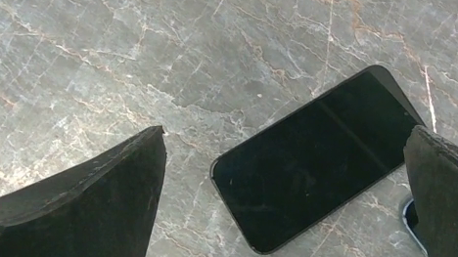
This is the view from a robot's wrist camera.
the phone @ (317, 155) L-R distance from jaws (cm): 2 right
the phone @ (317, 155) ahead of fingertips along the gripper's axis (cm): 6
